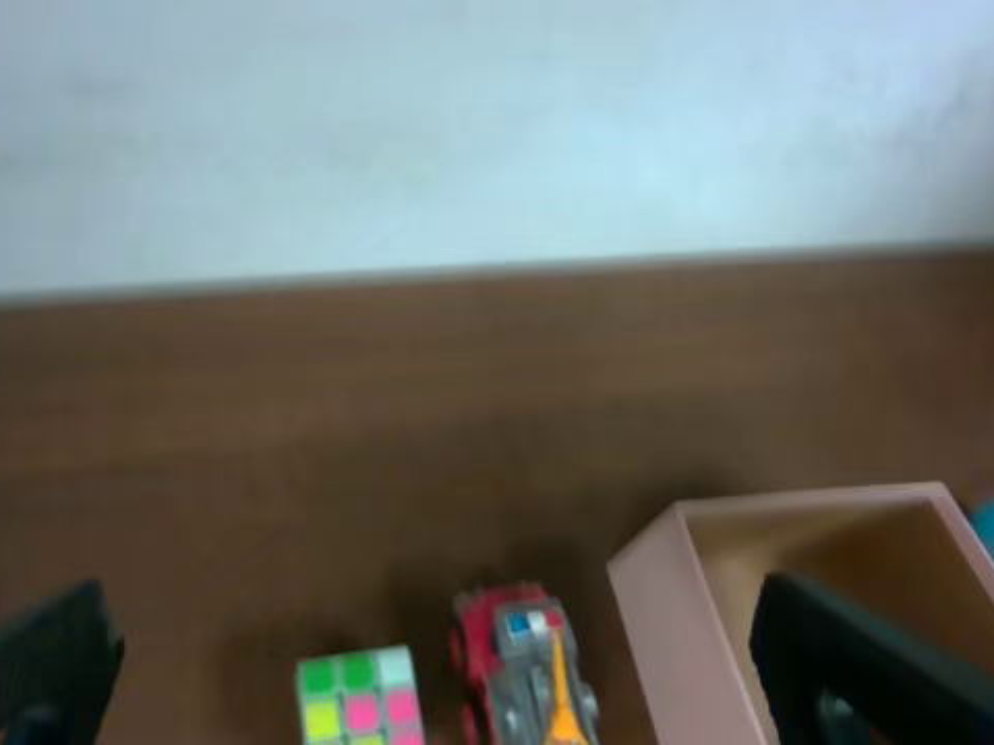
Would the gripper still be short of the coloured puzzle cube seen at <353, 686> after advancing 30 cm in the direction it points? Nope
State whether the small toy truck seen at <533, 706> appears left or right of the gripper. Right
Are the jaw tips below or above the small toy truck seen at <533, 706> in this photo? Above
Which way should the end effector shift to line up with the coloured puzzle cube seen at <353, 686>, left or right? Left
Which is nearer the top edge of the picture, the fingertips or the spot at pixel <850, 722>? The fingertips
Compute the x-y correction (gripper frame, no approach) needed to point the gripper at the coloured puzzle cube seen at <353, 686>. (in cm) 4.3 cm left and 21.2 cm down
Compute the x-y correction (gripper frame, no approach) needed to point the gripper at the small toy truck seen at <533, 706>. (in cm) 4.5 cm right and 21.8 cm down
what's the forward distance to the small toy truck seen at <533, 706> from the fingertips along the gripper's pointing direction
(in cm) About 15.1 cm
